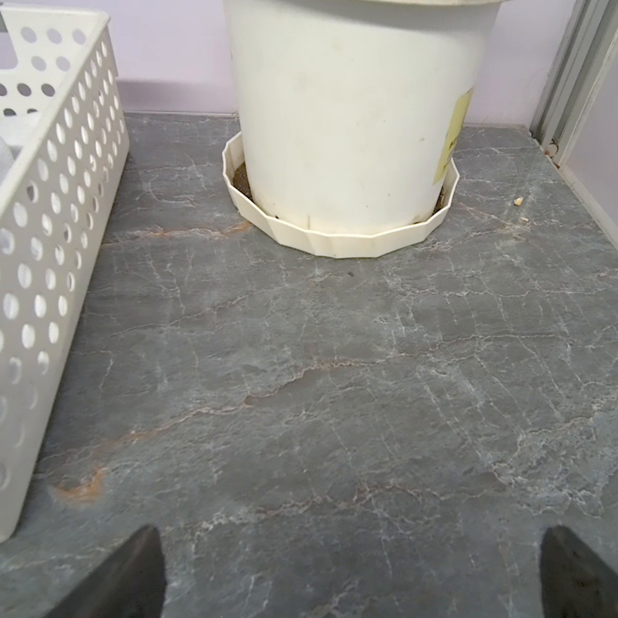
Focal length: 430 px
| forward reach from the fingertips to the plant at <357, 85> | 15.8 centimeters |
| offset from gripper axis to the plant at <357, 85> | 0.2 centimeters to the right, 8.4 centimeters up |
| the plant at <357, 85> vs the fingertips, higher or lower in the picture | higher |
